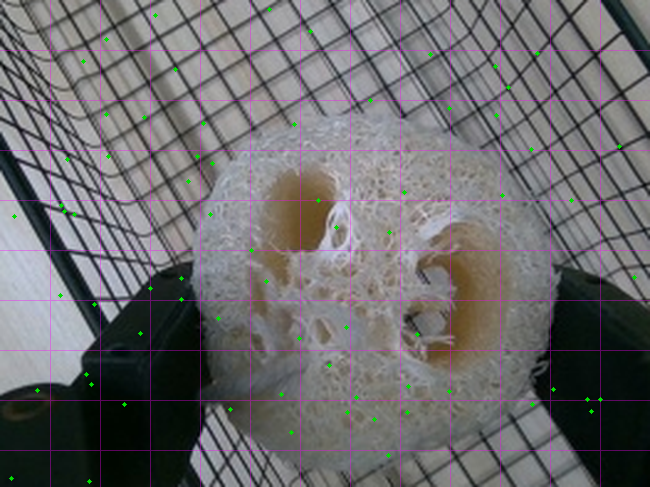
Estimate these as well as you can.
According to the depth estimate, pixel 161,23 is 21.0 cm from the camera.
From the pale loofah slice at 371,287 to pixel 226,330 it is 2.1 cm.
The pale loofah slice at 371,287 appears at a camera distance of 7.3 cm.
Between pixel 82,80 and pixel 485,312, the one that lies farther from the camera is pixel 82,80.
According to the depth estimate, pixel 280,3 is 21.1 cm from the camera.
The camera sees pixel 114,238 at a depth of 20.2 cm.
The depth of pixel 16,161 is 12.5 cm.
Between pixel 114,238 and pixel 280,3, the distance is 11.1 cm.
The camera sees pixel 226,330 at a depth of 7.5 cm.
